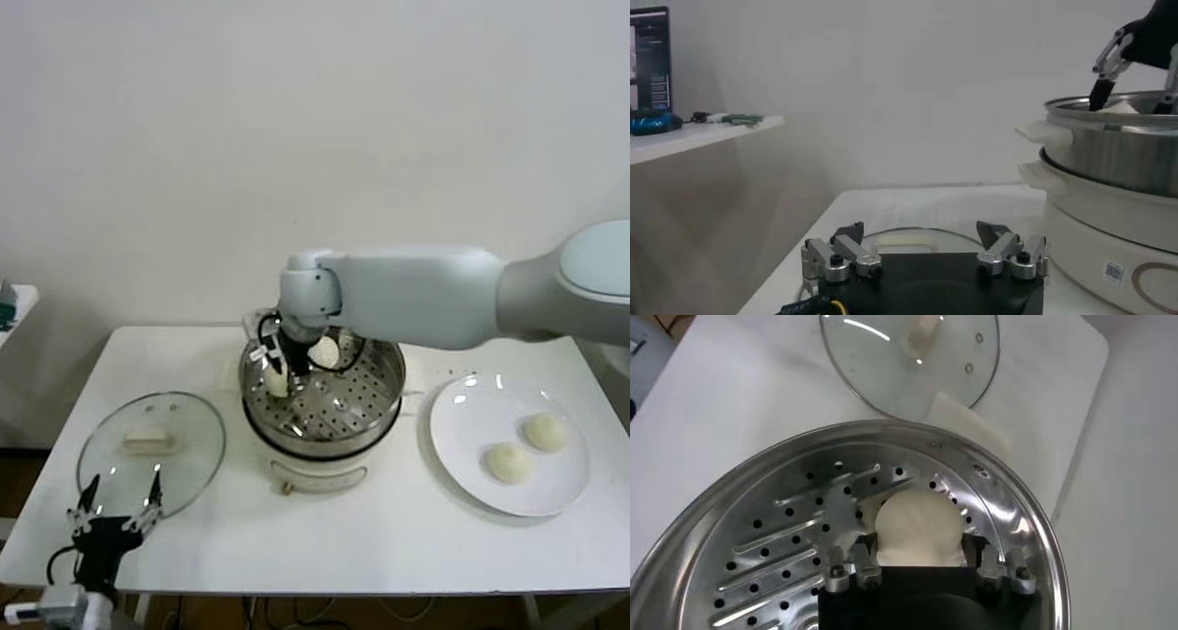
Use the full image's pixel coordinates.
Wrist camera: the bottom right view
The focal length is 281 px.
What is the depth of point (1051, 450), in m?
0.496
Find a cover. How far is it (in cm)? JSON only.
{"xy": [908, 353], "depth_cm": 41.1}
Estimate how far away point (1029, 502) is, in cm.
21.6
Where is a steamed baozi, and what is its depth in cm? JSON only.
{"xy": [916, 528], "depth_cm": 22.8}
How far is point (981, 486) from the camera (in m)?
0.239
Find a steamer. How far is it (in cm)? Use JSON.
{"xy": [767, 528], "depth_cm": 21.8}
